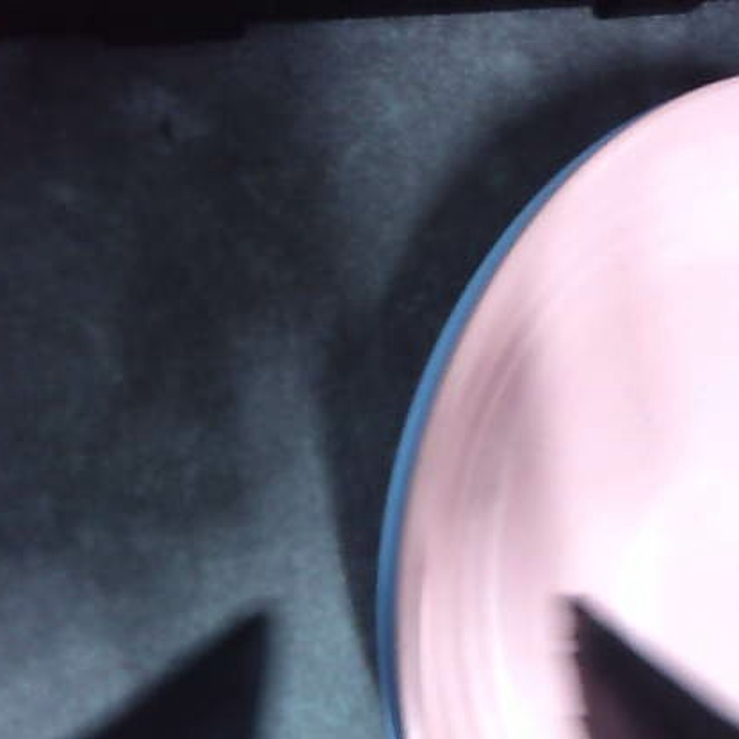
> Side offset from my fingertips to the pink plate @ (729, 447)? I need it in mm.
Close to 69 millimetres to the right.
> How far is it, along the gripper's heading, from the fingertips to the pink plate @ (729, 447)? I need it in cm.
It's 7 centimetres.
